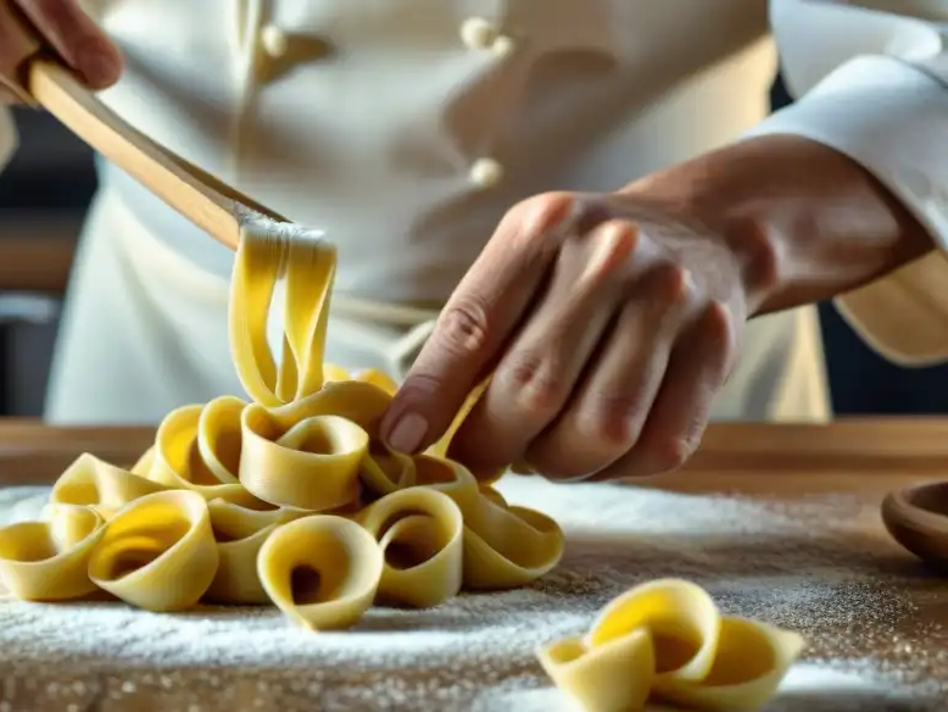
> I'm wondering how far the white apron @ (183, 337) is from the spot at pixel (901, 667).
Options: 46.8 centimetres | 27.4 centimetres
46.8 centimetres
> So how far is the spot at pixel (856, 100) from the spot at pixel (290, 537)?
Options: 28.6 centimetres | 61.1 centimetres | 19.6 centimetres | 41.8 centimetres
28.6 centimetres
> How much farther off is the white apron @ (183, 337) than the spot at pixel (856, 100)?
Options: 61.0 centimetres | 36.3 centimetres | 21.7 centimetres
21.7 centimetres
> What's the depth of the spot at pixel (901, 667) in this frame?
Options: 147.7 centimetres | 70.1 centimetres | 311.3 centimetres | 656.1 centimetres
70.1 centimetres
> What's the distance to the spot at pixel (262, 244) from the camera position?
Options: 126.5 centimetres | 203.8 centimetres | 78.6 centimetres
78.6 centimetres
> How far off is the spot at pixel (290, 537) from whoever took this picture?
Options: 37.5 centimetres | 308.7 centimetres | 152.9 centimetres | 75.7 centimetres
75.7 centimetres
